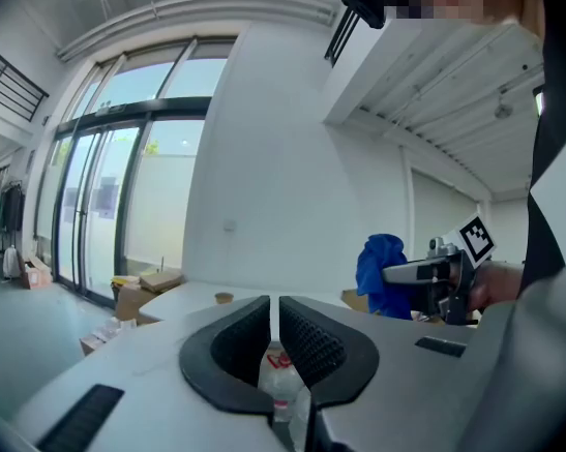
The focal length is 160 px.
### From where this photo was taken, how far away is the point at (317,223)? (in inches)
approximately 54.5 in

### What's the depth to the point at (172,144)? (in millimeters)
approximately 1507 mm

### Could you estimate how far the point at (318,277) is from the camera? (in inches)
approximately 53.9 in

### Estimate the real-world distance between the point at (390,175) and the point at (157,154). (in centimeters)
approximately 277.4 cm

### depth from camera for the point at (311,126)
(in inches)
approximately 56.0 in

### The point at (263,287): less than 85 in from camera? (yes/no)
yes

